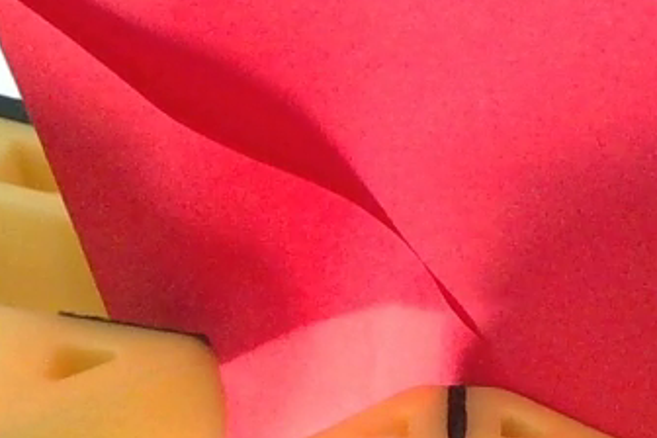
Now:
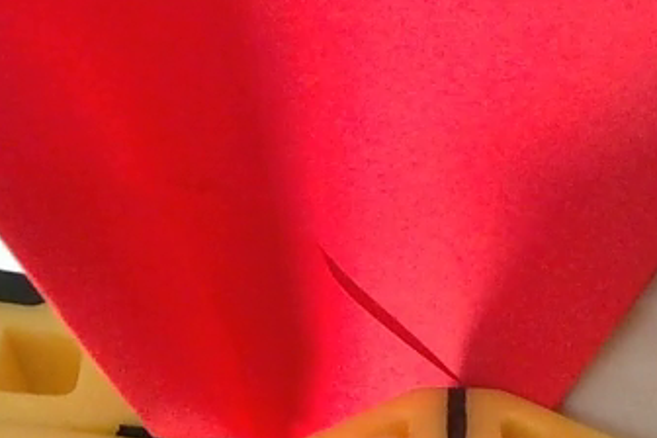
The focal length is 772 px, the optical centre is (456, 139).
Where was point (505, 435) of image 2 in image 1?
on the gripper
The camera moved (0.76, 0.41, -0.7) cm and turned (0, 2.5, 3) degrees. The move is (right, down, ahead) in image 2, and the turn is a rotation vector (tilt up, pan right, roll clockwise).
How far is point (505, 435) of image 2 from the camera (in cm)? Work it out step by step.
In image 1: it moves with the camera, so can't triangulate
Depth ≈ 7.9 cm
